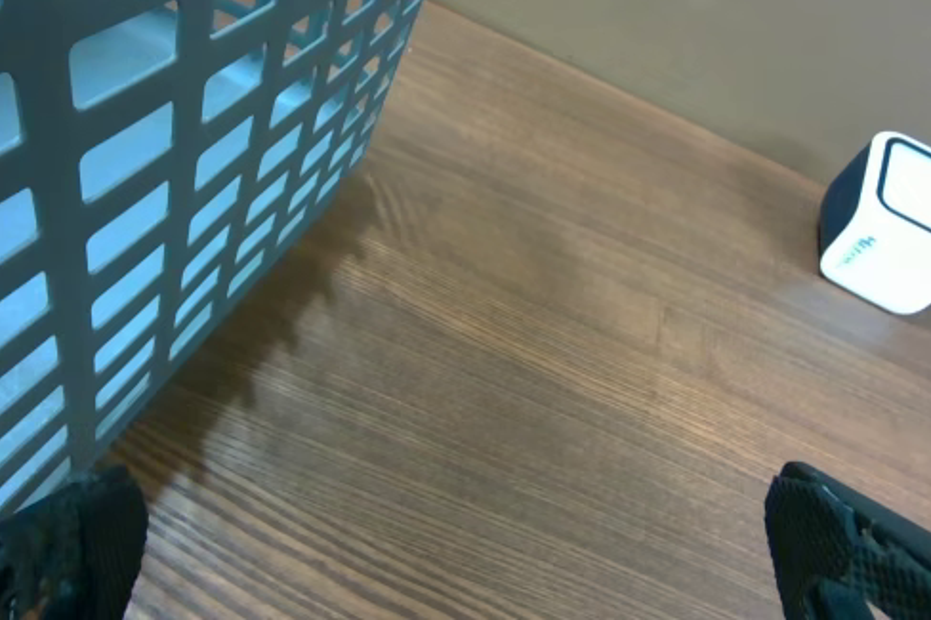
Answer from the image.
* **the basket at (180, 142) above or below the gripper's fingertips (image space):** above
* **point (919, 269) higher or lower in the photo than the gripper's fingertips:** higher
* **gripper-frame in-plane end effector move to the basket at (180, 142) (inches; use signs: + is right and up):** [-2.5, 1.5]
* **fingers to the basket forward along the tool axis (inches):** 2.7
